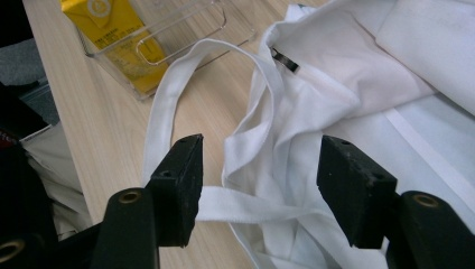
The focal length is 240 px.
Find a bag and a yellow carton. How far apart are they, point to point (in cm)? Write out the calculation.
Bag: at (341, 98), depth ≈ 19.6 cm
Yellow carton: at (105, 19), depth ≈ 17.7 cm
Offset in the image plane ≈ 18.8 cm
Depth offset = 19.6 − 17.7 = 1.9 cm
Straight-line distance = √(offset in the image plane² + depth offset²) = √(18.8² + 1.9²) = 18.9 cm
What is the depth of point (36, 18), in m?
0.345
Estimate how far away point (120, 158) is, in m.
0.241
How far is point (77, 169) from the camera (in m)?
0.244
